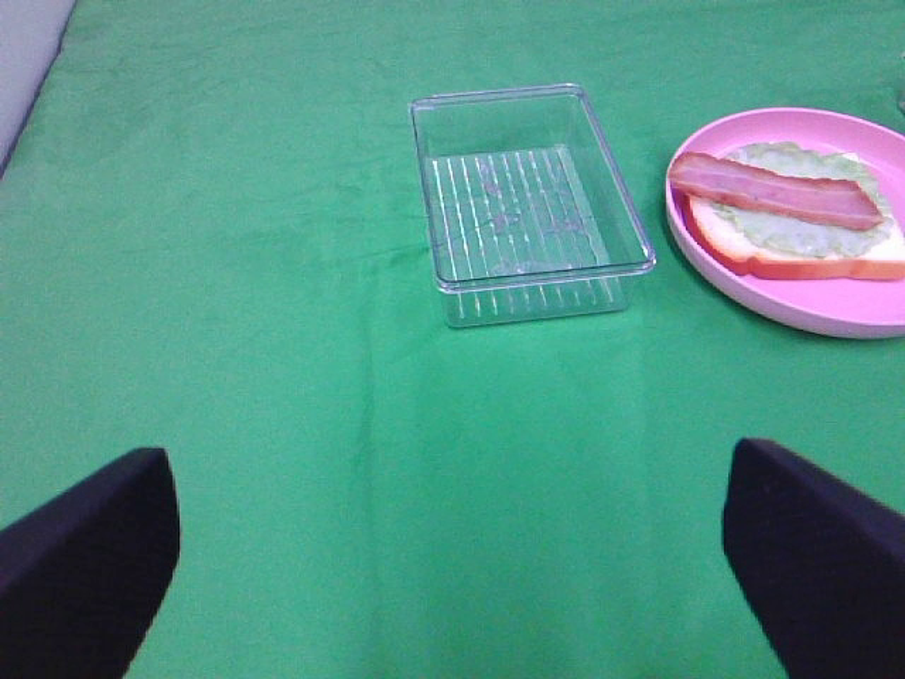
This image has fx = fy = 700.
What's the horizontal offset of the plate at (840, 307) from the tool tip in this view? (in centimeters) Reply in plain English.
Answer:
The off-center distance of the plate at (840, 307) from the gripper centerline is 25.4 cm to the right.
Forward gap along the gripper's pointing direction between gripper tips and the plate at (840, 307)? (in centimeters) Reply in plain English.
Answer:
Measured along the approach axis, the fingertips are short of the plate at (840, 307) by 31.5 cm.
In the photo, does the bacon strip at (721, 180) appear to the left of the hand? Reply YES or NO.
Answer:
NO
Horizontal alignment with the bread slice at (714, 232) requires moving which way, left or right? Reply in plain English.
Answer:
Relative to the gripper, the bread slice at (714, 232) is on the right.
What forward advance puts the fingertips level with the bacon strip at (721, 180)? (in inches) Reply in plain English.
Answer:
In the pointing direction, the distance still to close between the jaws and the bacon strip at (721, 180) is 15.1 in.
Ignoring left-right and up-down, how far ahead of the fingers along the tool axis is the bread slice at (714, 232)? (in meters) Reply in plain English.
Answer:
The along-axis distance from the fingertips to the bread slice at (714, 232) works out to 0.350 m.
